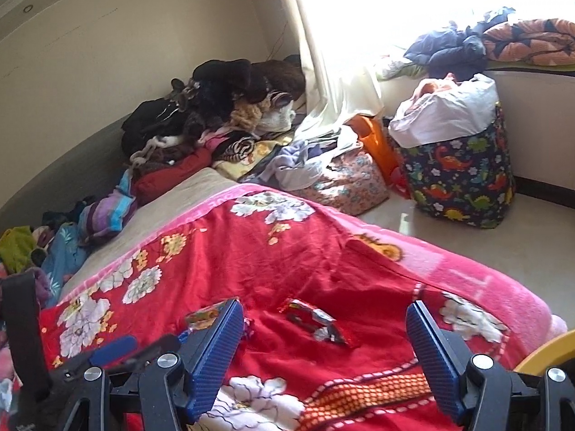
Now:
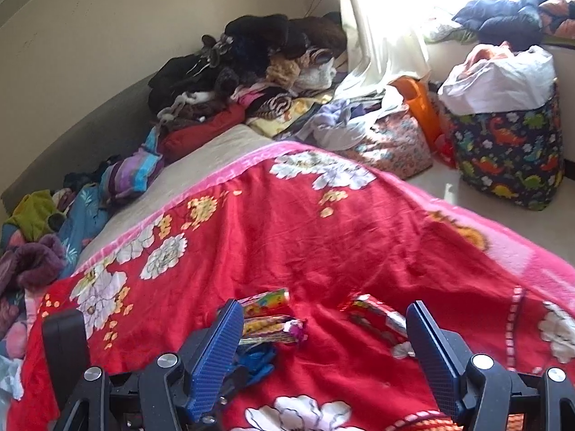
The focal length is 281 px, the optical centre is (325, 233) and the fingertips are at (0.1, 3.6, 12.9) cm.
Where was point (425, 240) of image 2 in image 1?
[343, 254]
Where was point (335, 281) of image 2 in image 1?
[277, 292]
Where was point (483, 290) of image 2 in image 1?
[389, 287]
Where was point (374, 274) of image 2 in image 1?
[306, 283]
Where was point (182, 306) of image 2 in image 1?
[158, 320]
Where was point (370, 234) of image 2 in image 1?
[304, 254]
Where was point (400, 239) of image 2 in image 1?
[326, 256]
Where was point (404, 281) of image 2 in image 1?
[327, 286]
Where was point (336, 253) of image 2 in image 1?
[278, 271]
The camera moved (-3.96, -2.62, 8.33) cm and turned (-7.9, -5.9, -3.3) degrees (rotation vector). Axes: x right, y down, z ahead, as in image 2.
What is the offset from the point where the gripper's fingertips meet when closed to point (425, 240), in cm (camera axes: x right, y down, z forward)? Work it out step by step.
In image 1: (343, 254)
Lens distortion: too large to triangulate
Estimated depth ≈ 26.2 cm
Right of the camera ≈ 9.8 cm
Down from the camera ≈ 0.7 cm
Offset = (right, down, depth) - fingertips = (9.8, 0.7, 26.2) - (0.1, 3.6, 12.9) = (9.7, -2.9, 13.3) cm
Between the fingers? no
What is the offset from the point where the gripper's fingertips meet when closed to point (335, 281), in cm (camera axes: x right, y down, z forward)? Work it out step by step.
In image 1: (277, 292)
Lens distortion: small
Without the rotation = (277, 292) rotated by (7.9, 5.9, 3.3) degrees = (305, 250)
Shift in y = 250 - 281 = -31 px
Pixels from centre = 250 - 233 = 17 px
Depth = (focal length · move down - pixels from centre · move ahead) / shift = (281 · (-2.62) - 17 · 8.33) / (-31) = (-736.22 - 141.61) / (-31) = -877.83 / (-31) = 28.3 cm
Right of the camera = (x - centre x) · depth / focal length = (335 - 325) · 28.3 / 281 = 1.0 cm
Down from the camera = (y - centre y) · depth / focal length = (281 - 233) · 28.3 / 281 = 4.8 cm
Offset = (right, down, depth) - fingertips = (1.0, 4.8, 28.3) - (0.1, 3.6, 12.9) = (0.9, 1.2, 15.4) cm
Between the fingers? no
